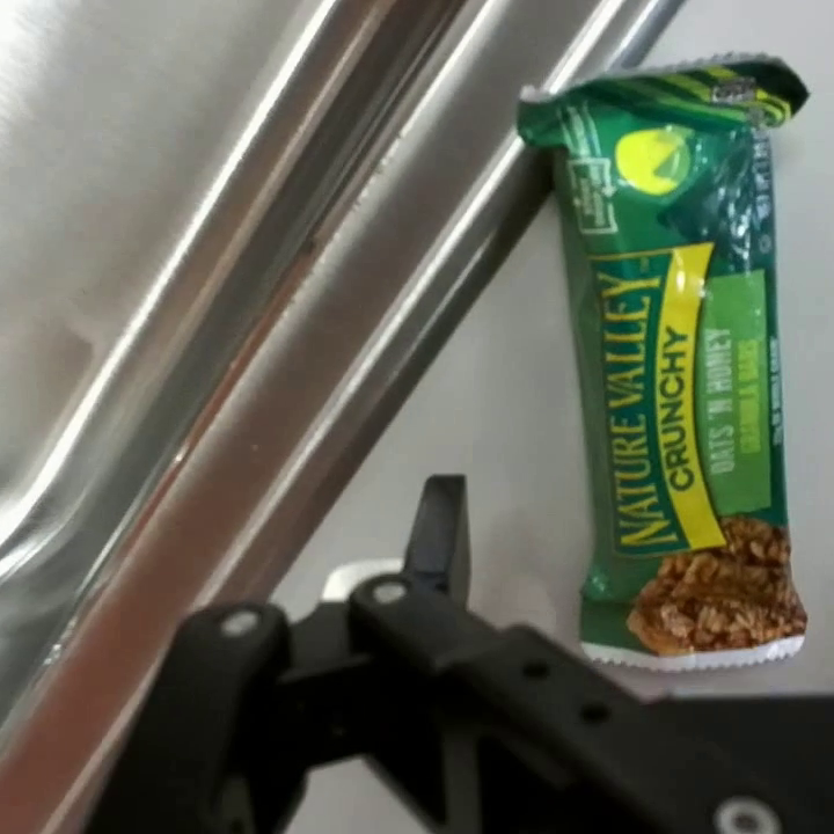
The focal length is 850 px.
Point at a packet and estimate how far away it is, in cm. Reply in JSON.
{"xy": [659, 137], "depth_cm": 16.6}
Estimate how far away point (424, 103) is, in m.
0.178
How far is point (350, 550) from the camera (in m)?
0.215
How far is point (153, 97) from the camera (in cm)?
26.0
